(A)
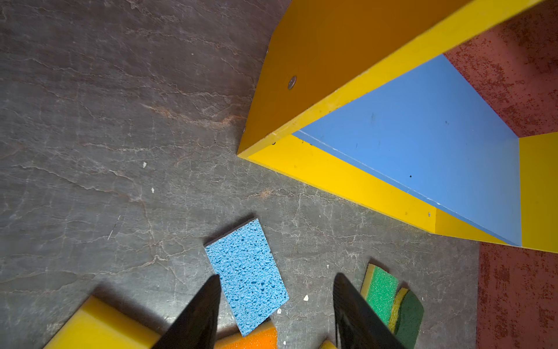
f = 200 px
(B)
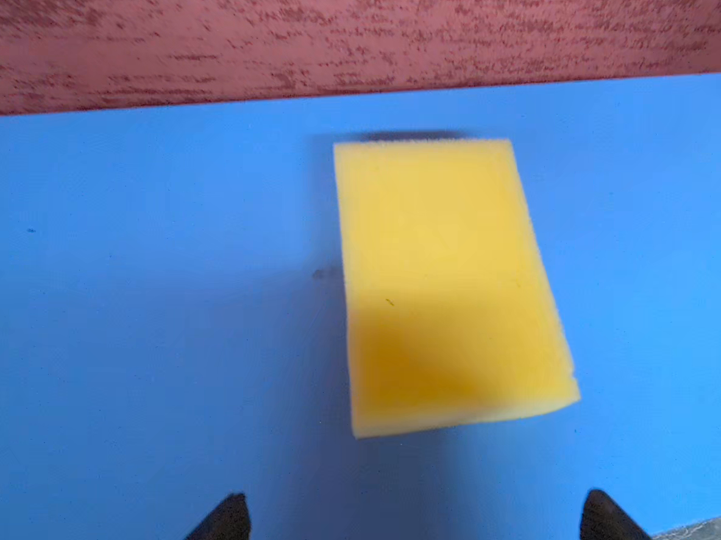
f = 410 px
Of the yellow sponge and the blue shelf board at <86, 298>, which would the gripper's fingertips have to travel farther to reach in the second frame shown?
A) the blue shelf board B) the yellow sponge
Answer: A) the blue shelf board
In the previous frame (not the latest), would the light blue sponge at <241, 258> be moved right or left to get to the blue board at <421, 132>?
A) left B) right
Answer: B) right
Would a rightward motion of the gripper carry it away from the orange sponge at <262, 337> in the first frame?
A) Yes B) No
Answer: A) Yes
